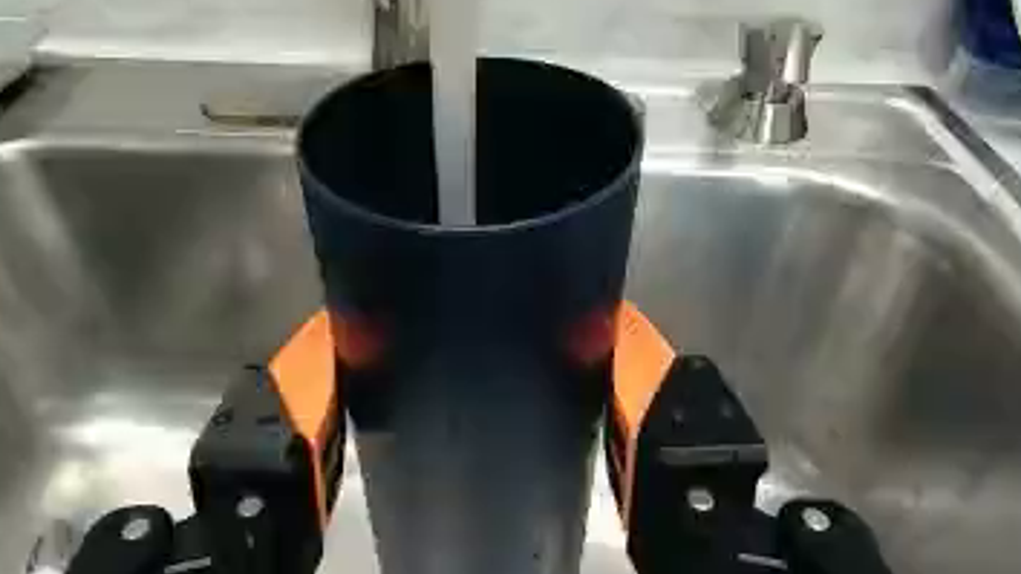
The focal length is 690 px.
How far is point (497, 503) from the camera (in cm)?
15.4
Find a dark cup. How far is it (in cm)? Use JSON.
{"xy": [471, 330], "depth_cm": 12.5}
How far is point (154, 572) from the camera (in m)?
0.12
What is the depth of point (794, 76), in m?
0.36
